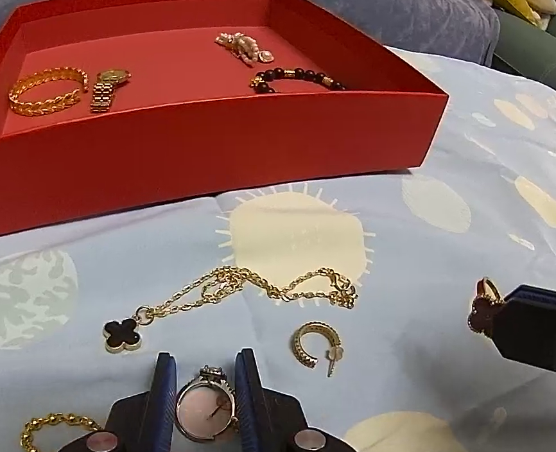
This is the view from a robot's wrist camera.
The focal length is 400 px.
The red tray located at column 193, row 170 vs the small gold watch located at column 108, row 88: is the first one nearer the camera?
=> yep
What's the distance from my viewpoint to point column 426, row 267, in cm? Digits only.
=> 17.8
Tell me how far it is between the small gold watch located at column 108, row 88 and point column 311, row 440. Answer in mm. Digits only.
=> 225
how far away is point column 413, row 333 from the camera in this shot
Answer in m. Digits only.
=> 0.151
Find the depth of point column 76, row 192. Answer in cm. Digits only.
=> 14.7
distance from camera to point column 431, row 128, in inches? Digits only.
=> 8.0
